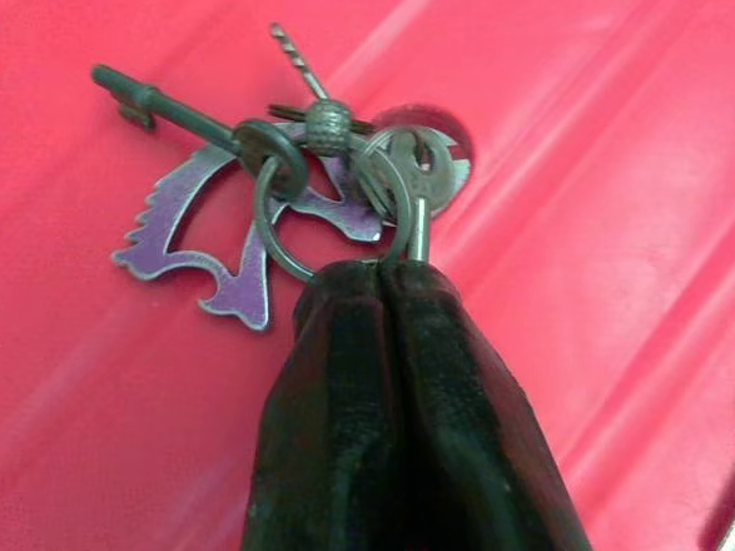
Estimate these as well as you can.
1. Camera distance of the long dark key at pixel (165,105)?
115 mm
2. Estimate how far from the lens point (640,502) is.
99 mm
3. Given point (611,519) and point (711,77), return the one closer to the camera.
point (611,519)
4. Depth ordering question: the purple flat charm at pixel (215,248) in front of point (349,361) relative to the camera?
no
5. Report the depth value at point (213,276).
114 mm
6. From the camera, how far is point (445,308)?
74 mm
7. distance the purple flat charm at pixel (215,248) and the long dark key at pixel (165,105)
35 mm
